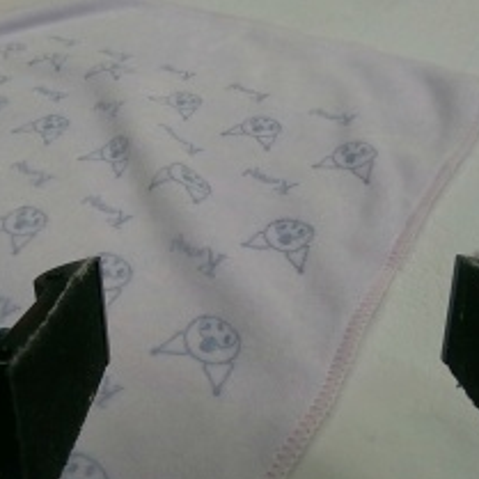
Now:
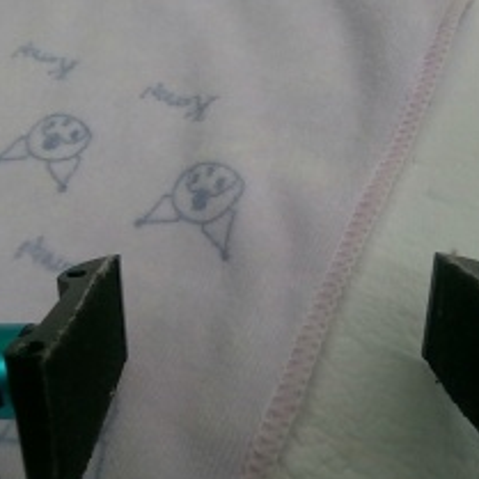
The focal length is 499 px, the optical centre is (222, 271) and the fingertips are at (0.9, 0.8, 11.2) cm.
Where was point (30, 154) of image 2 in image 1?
[244, 132]
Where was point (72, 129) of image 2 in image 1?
[269, 123]
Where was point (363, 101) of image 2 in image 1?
[442, 124]
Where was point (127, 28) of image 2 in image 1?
[297, 81]
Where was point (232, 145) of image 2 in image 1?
[369, 135]
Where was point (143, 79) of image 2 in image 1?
[309, 105]
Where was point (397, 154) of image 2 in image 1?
[461, 148]
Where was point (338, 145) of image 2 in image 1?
[427, 142]
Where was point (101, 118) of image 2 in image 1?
[286, 120]
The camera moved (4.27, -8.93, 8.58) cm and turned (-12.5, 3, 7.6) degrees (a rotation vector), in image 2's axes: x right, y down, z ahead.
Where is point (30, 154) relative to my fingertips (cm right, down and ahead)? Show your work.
In image 1: (244, 132)
Lens distortion: small
With the camera's turn undone = (244, 132) rotated by (12.5, -3, -7.6) degrees = (191, 5)
Shift in x = 191 - 30 = 161 px
Pixels from centre = 191 - 222 = -31 px
Depth = (focal length · move right - pixels from centre · move ahead) / shift = (499 · 4.27 - (-31) · 8.58) / 161 = (2130.73 - (-265.98)) / 161 = 2396.71 / 161 = 14.9 cm
Right of the camera = (x - centre x) · depth / focal length = (30 - 222) · 14.9 / 499 = -5.7 cm
Down from the camera = (y - centre y) · depth / focal length = (154 - 271) · 14.9 / 499 = -3.5 cm
From the fingertips = (right, down, depth) - fingertips = (-5.7, -3.5, 14.9) - (0.9, 0.8, 11.2) = (-6.6, -4.3, 3.7) cm
Between the fingers? no
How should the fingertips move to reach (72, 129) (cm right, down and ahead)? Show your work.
In image 1: (269, 123)
Lens distortion: small
With the camera's turn undone = (269, 123) rotated by (12.5, -3, -7.6) degrees = (216, -9)
Shift in x = 216 - 72 = 144 px
Pixels from centre = 216 - 222 = -6 px
Depth = (focal length · move right - pixels from centre · move ahead) / shift = (499 · 4.27 - (-6) · 8.58) / 144 = (2130.73 - (-51.48)) / 144 = 2182.21 / 144 = 15.2 cm
Right of the camera = (x - centre x) · depth / focal length = (72 - 222) · 15.2 / 499 = -4.6 cm
Down from the camera = (y - centre y) · depth / focal length = (129 - 271) · 15.2 / 499 = -4.3 cm
From the fingertips = (right, down, depth) - fingertips = (-4.6, -4.3, 15.2) - (0.9, 0.8, 11.2) = (-5.5, -5.1, 4.0) cm
Between the fingers? no
